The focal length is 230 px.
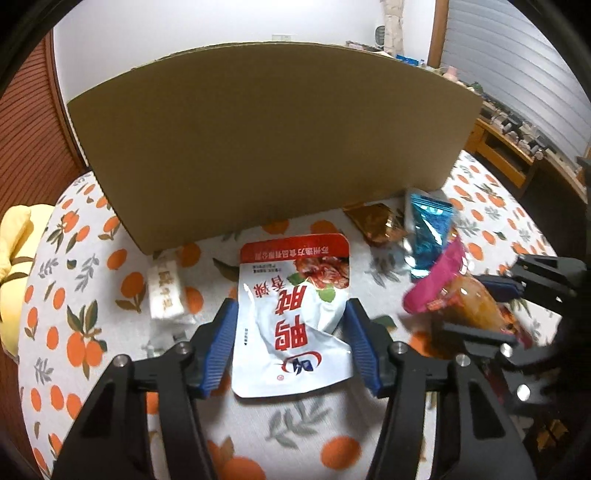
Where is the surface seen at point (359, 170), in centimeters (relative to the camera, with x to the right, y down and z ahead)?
(4.8, -5.4, 15.4)

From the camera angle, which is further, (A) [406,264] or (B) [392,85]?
(A) [406,264]

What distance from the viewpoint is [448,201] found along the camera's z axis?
207 mm

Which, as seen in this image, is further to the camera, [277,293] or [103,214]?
[103,214]

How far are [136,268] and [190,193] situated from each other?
2.93 inches

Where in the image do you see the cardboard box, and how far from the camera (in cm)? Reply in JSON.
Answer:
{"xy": [273, 140], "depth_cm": 11.3}

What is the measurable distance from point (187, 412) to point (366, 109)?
0.527 feet

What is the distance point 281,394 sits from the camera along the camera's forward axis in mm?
92

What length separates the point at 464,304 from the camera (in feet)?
0.318

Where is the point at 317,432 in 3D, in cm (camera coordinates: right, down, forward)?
(1.2, 9.4, 8.4)

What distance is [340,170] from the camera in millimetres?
148

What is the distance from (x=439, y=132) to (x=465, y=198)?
0.398ft

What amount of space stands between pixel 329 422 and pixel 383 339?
0.055 metres

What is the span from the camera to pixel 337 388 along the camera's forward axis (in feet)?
0.328

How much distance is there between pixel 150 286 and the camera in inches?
4.50

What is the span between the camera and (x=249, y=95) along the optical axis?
87mm

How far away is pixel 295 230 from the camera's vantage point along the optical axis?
166mm

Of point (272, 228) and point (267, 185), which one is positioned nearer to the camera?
point (267, 185)
